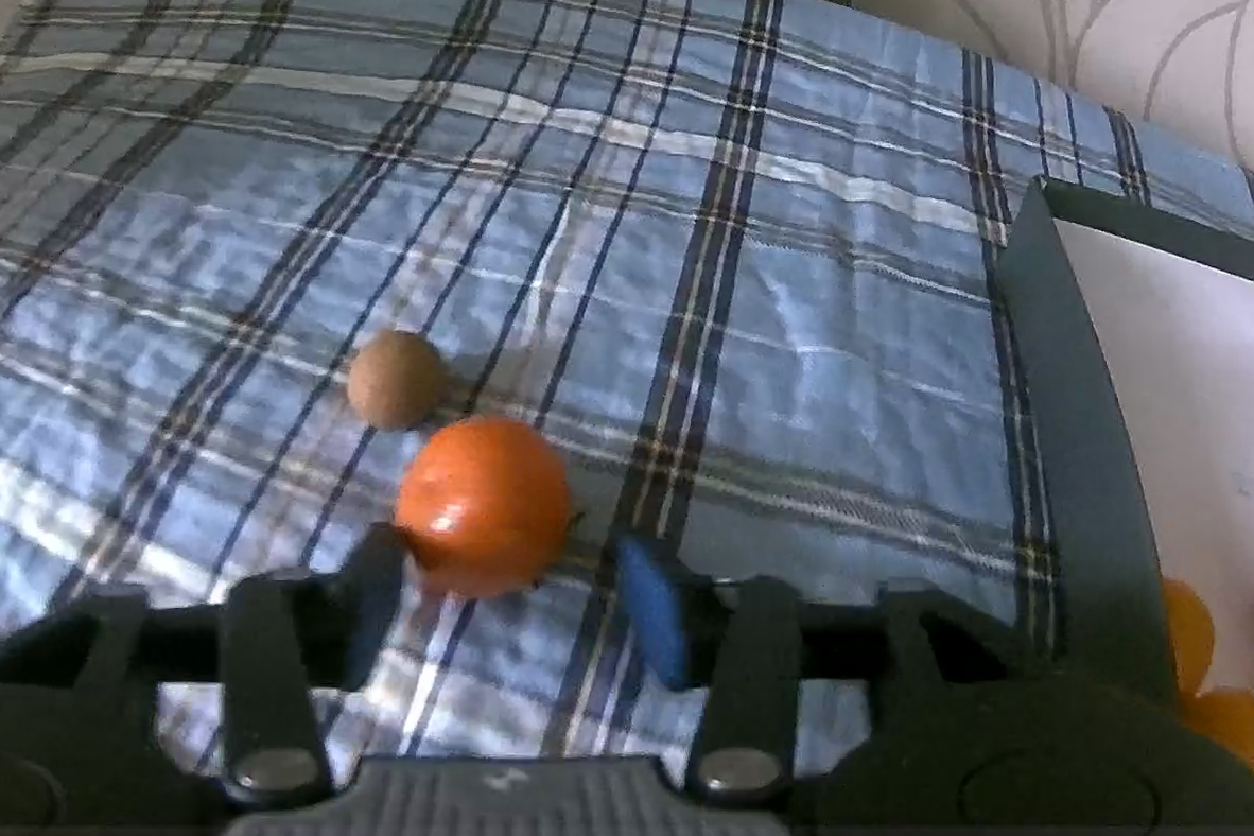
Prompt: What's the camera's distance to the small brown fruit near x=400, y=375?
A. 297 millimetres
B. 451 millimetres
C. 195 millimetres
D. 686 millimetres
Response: C

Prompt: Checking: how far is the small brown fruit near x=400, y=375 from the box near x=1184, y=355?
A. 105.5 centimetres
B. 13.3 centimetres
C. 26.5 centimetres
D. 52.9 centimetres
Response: C

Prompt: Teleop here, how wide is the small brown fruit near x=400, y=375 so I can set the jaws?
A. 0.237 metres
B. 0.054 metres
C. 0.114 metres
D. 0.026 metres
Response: D

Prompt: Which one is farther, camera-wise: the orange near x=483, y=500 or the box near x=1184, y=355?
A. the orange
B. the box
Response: B

